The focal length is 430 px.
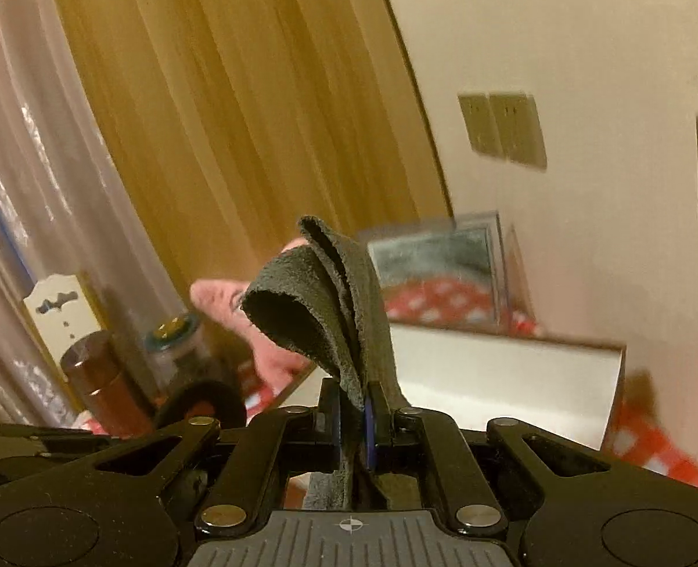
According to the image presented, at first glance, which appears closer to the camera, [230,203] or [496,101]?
[496,101]

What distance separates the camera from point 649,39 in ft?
0.737

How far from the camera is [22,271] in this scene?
1.308 metres

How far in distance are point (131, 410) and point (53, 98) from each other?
1.198m

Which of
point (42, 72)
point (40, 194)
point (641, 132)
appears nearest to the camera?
point (641, 132)

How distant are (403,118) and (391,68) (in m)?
0.087

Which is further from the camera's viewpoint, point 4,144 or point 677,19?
point 4,144

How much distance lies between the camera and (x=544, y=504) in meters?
0.056

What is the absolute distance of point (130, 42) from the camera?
0.524 m

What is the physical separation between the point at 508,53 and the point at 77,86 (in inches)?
55.17

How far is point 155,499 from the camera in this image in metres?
0.057

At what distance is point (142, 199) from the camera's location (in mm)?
625

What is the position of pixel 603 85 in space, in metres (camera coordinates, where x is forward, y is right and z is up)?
(0.298, 0.217, 0.170)

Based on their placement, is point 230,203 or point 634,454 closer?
point 634,454

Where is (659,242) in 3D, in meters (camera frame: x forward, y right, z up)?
(0.309, 0.271, 0.037)

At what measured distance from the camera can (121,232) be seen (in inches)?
55.81

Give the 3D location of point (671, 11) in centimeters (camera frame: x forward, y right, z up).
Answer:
(19.0, 22.0, 18.7)

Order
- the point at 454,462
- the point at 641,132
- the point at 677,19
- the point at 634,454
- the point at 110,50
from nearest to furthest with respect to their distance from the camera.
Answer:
the point at 454,462 → the point at 677,19 → the point at 641,132 → the point at 634,454 → the point at 110,50

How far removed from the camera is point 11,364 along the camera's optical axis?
56.14 inches

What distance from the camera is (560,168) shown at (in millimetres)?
419

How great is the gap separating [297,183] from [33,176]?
1186 millimetres

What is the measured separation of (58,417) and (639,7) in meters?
2.190

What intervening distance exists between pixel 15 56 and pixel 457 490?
1.744 meters
